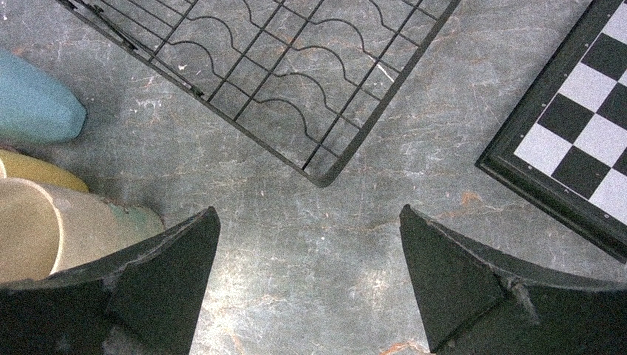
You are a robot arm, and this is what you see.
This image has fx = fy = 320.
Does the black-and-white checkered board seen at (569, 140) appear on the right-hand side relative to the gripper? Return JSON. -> {"value": true}
